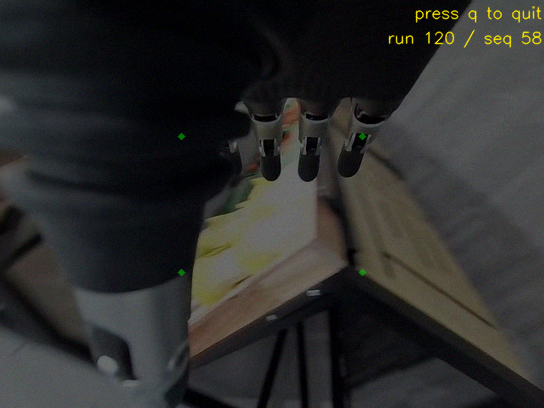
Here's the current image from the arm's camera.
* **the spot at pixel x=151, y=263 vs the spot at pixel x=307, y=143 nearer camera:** the spot at pixel x=151, y=263
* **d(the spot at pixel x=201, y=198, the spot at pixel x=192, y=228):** 1 cm
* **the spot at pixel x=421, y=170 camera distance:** 90 cm
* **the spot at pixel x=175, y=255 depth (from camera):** 7 cm
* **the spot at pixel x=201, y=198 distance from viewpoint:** 6 cm
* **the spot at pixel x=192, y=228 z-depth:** 7 cm
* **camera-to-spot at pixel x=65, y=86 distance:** 4 cm
